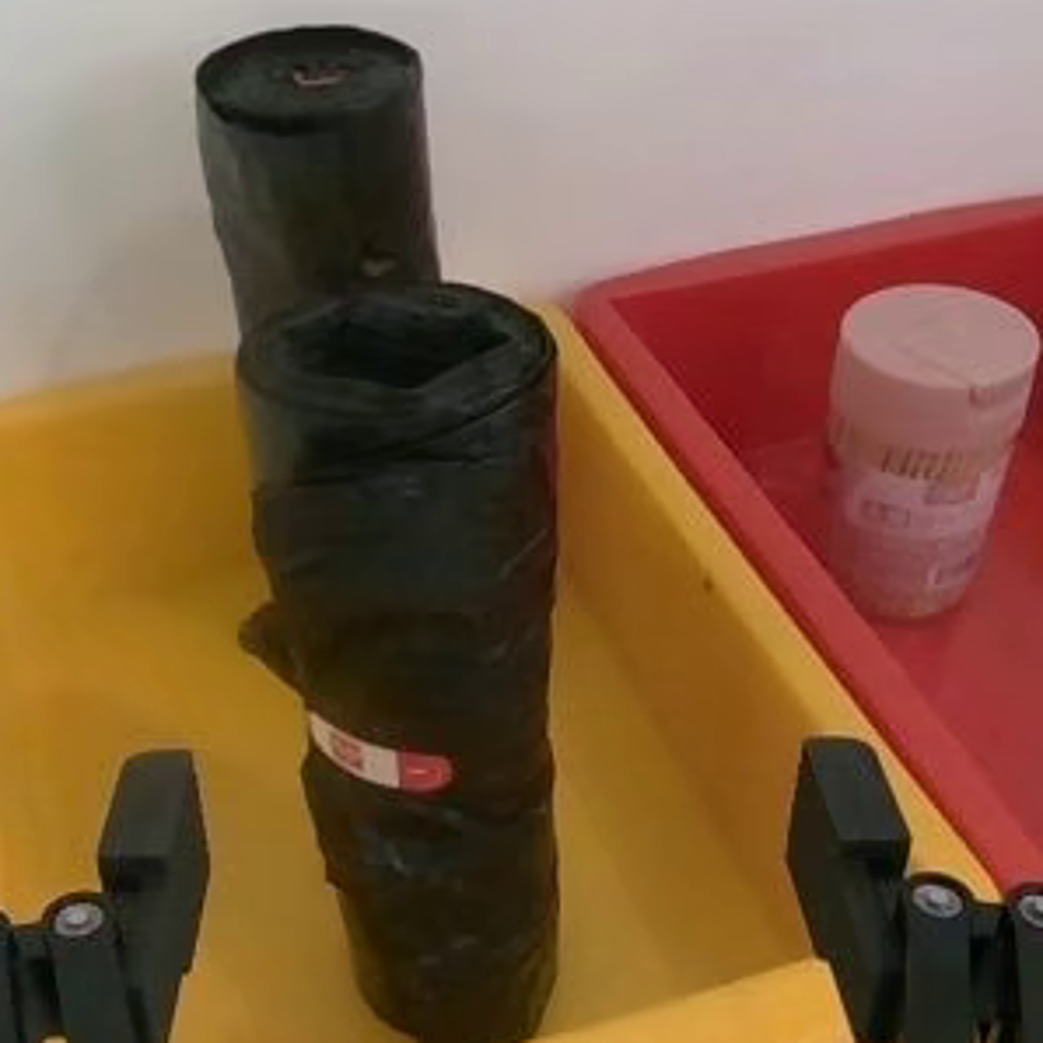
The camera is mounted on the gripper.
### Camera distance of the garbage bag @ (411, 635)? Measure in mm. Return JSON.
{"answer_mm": 219}

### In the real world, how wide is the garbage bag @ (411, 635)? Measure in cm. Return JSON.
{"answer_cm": 4.4}

